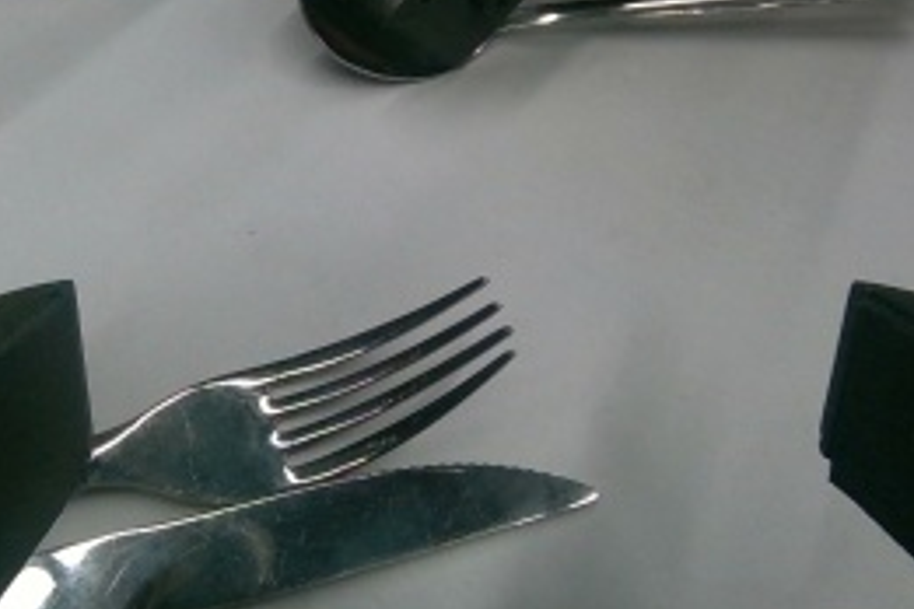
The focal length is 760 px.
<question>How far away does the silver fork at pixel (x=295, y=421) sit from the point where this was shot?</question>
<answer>13.3 centimeters.</answer>
